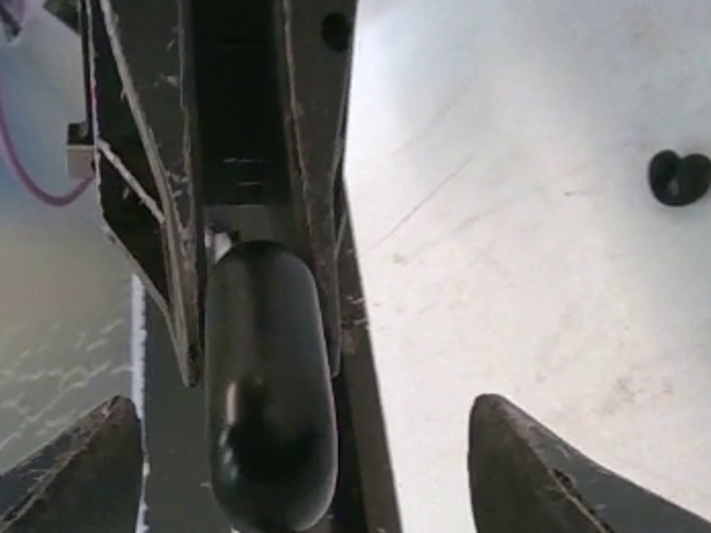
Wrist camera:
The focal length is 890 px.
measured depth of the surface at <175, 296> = 8.1 in
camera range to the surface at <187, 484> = 17.8 in
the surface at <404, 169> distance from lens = 18.3 in
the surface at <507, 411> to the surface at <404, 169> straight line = 13.4 in
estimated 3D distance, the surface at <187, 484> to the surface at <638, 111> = 11.2 in
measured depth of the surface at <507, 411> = 5.2 in
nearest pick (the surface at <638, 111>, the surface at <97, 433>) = the surface at <97, 433>
